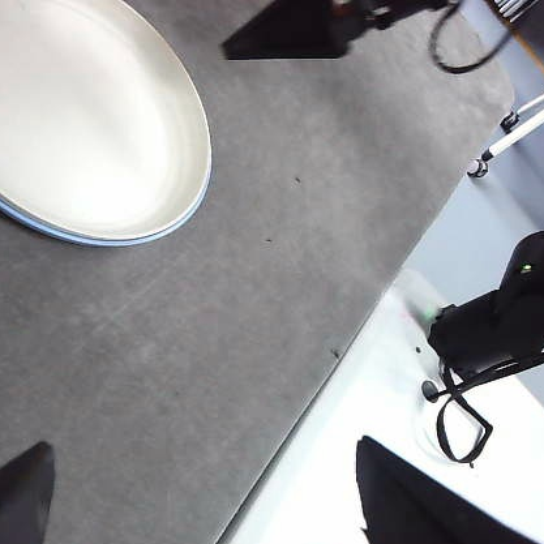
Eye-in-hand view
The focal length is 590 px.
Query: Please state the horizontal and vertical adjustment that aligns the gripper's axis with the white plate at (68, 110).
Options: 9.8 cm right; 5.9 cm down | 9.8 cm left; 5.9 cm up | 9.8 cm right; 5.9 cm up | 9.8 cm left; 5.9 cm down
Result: 9.8 cm left; 5.9 cm up
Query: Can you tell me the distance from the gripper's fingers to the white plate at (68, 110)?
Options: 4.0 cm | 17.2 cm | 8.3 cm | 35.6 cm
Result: 35.6 cm
